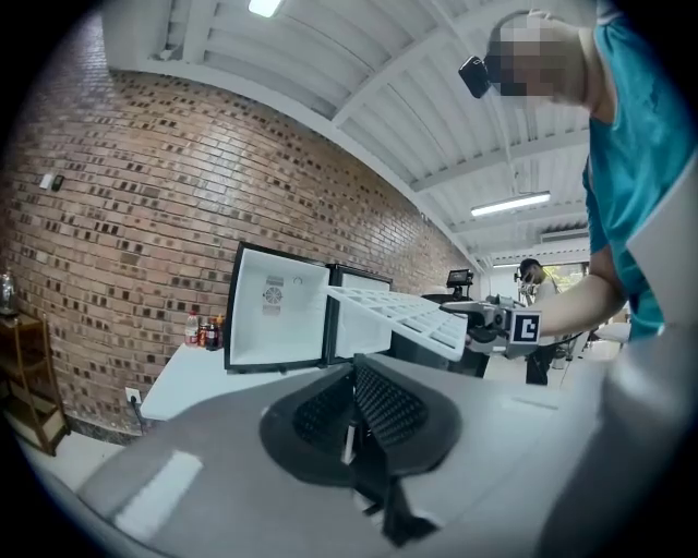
I need to know which is nearer the camera, pixel (407, 153) or pixel (274, 288).

Pixel (274, 288)

Work out whether pixel (248, 282) or pixel (410, 205) is the more distant one.

Pixel (410, 205)

What's the camera depth reading for pixel (373, 180)? Answer in feet.

5.1 ft

How far is pixel (387, 168) from me, looking through this camera? Answer in feet.

5.7 ft

What's the range from the camera to pixel (224, 152)? Answer in feet.

2.3 ft

What distance separates pixel (410, 205) from pixel (387, 168)? Answer in feet.

1.9 ft

